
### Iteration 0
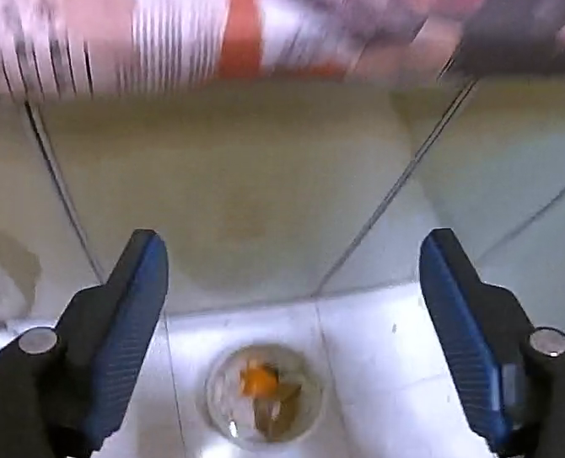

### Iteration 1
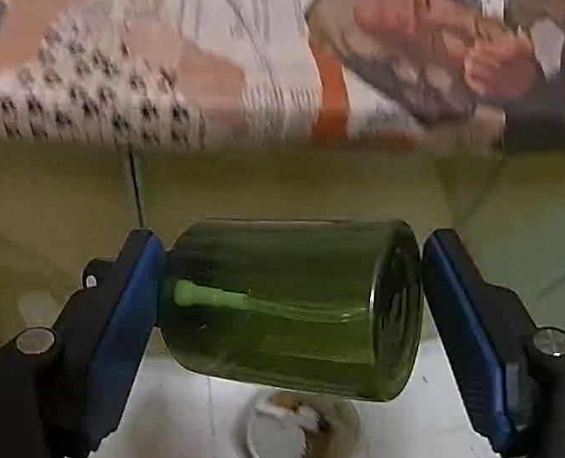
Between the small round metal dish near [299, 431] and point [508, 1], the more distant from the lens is the small round metal dish near [299, 431].
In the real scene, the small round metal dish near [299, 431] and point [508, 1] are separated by 79.0cm, point to point.
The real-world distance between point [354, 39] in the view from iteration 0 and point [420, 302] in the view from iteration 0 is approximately 84.8cm.
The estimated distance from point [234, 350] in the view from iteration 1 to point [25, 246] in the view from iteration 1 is 46.5cm.
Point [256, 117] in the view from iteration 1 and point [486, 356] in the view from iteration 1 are 26.7cm apart.
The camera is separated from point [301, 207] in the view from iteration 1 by 46.7cm.
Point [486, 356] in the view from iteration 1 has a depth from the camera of 8.1cm.
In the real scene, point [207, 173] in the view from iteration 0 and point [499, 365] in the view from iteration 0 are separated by 37.4cm, point to point.
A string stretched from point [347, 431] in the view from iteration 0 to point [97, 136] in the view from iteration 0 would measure 76.8cm.
